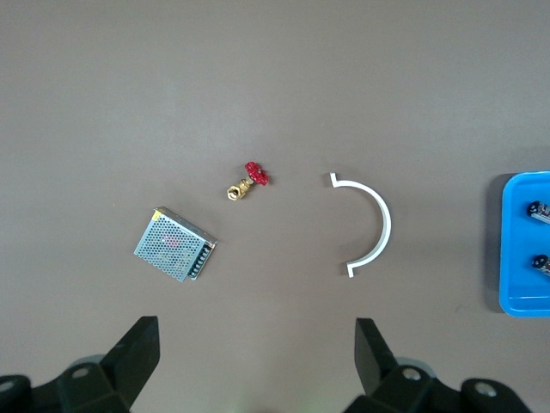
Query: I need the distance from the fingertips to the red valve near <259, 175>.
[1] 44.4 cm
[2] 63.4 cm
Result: [1]
